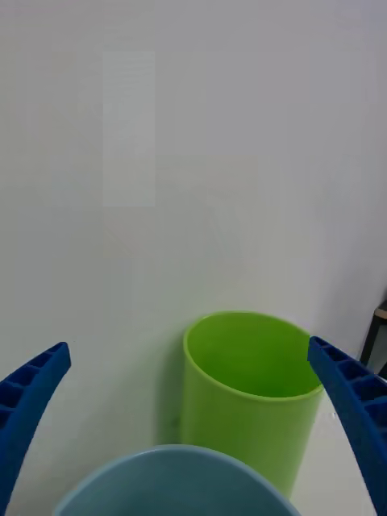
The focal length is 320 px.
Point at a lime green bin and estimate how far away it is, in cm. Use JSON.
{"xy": [269, 411], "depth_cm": 29.0}
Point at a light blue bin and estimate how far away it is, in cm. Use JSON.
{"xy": [173, 479], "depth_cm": 23.4}
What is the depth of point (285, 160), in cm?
43.1
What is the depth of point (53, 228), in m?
0.239
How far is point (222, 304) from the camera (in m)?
0.425
